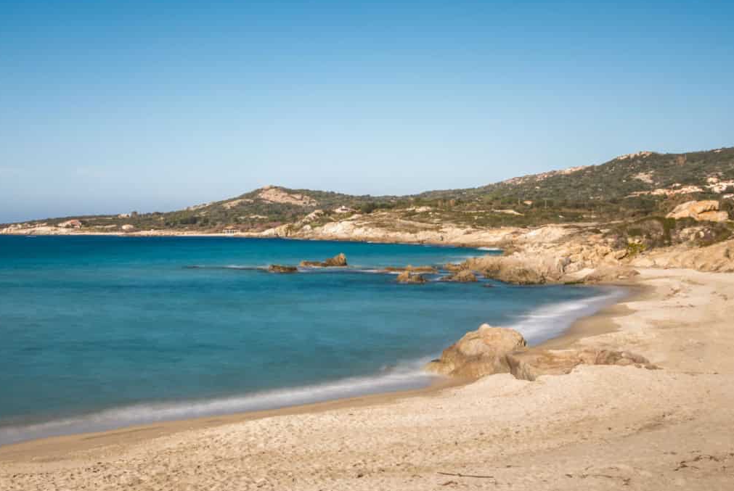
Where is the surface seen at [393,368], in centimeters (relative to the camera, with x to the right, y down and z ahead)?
(77, 396, 2329)

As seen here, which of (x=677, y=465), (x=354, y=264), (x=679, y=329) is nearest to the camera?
(x=677, y=465)

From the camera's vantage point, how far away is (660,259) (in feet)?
193

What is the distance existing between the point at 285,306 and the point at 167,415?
2508 cm

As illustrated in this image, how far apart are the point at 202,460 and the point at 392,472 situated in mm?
3364

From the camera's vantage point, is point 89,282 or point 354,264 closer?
point 89,282

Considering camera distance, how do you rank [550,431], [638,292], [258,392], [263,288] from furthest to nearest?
[263,288] > [638,292] > [258,392] > [550,431]

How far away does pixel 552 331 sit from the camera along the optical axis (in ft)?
99.4

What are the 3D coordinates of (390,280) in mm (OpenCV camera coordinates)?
(1714, 2837, 58784)

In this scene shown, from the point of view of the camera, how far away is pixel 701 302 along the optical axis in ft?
112

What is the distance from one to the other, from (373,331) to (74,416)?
16.7m

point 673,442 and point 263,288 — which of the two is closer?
point 673,442

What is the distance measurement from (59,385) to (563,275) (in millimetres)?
41818

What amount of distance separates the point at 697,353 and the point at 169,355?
17.3 metres

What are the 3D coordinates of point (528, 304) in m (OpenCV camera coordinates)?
(9.04, 3.33, 41.83)

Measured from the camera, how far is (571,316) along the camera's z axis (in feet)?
115

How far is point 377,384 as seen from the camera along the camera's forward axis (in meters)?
20.7

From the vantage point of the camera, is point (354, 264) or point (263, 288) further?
point (354, 264)

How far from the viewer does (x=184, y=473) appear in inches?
450

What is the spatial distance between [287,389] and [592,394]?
28.1 feet

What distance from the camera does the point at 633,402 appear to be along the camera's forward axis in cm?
1509

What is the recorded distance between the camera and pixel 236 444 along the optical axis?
13.3 m

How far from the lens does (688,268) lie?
5394 centimetres
